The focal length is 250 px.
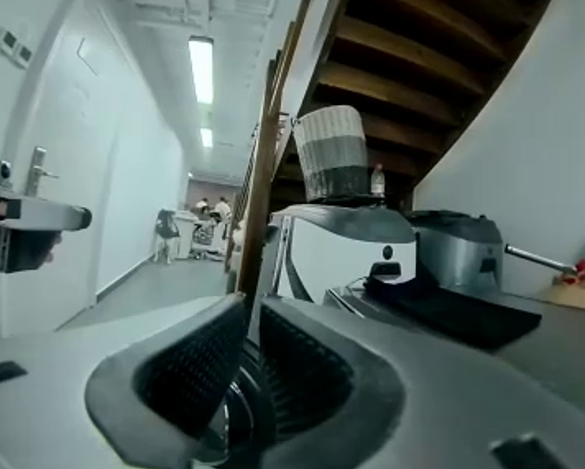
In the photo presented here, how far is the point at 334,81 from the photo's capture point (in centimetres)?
121.8

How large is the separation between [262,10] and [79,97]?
1.374 m

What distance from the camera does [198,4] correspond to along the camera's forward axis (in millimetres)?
1089

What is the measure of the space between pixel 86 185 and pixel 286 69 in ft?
5.380

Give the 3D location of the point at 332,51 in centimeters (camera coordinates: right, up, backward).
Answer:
(25.8, 97.4, -112.8)

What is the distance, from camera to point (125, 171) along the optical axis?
1.934 metres

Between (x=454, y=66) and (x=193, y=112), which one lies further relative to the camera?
(x=193, y=112)

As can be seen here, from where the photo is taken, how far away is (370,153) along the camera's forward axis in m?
1.828

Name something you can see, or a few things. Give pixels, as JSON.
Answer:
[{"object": "dark door", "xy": [237, 420]}]

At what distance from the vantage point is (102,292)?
6.055 feet

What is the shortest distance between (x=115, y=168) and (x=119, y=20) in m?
1.202

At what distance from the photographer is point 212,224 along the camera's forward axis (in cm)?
401.0

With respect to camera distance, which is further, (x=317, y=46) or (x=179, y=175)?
(x=179, y=175)

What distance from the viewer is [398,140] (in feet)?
5.407

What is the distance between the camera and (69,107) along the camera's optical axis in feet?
3.010

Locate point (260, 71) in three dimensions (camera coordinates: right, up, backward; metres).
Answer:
(-0.297, 1.701, -2.229)

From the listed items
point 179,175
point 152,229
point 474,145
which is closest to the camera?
point 474,145

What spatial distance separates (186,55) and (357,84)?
73.85 inches
